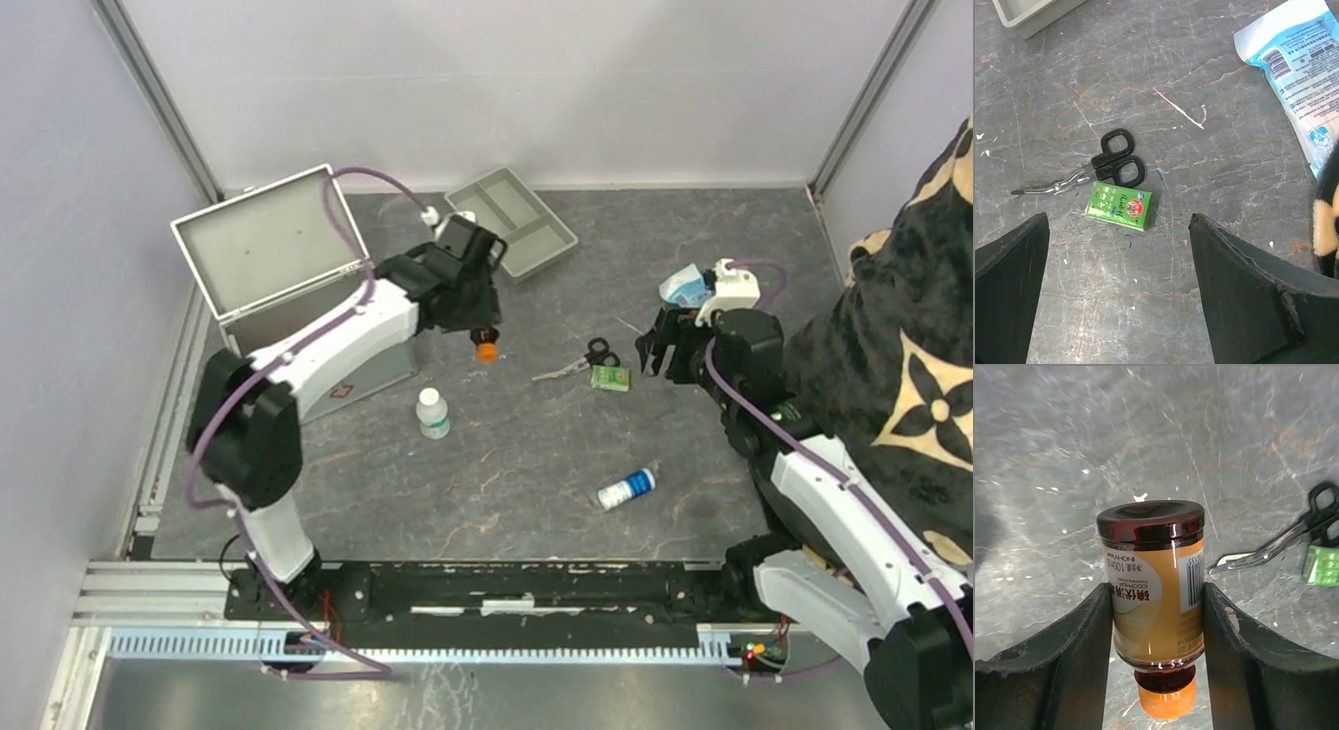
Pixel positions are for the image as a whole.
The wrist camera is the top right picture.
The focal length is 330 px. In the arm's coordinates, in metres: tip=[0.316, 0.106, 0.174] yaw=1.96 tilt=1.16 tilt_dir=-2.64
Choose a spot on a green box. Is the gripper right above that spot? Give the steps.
Green box: at (1119, 206)
Spot straight below the gripper: (1166, 245)
Gap right in the image ≈ -0.039 m
Gap up in the image ≈ 0.035 m
Image right, in the arm's axes = (cos(yaw), sin(yaw)) = (cos(1.96), sin(1.96)) = (-0.379, 0.925)
Image up, in the arm's axes = (-sin(yaw), cos(yaw)) = (-0.925, -0.379)
Move = gap right · image right + gap up · image up = -0.039 · (-0.379, 0.925) + 0.035 · (-0.925, -0.379) = (-0.018, -0.049) m
Goal = tip + move = (0.316, 0.106) + (-0.018, -0.049) = (0.298, 0.057) m
Distance to move = √((-0.018)² + (-0.049)²) = 0.052 m
Lined up (within 0.02 m)? 0.052 ≥ 0.02, so no
